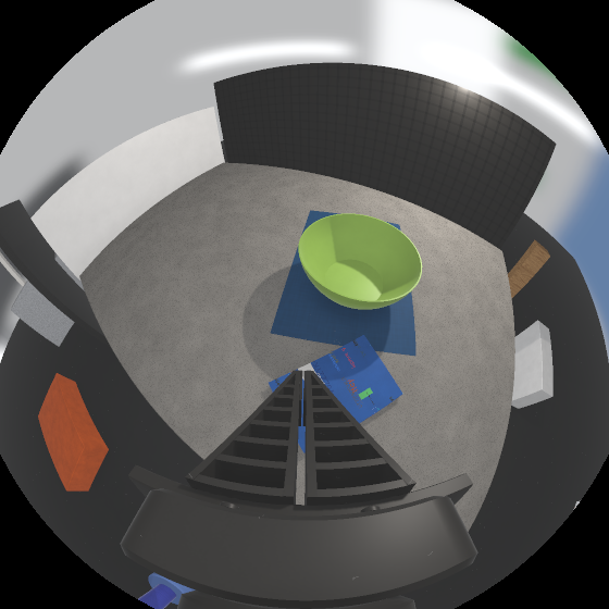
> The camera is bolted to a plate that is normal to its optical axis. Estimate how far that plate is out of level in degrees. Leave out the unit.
33
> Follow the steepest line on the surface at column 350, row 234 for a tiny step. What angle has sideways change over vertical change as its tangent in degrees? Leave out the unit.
29
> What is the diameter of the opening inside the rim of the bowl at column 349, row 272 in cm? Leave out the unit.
21.5
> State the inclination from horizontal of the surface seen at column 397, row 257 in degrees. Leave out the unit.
61
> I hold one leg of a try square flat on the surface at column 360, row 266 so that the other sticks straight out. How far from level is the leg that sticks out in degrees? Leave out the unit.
88
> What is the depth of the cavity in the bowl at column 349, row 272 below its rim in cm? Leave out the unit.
8.8
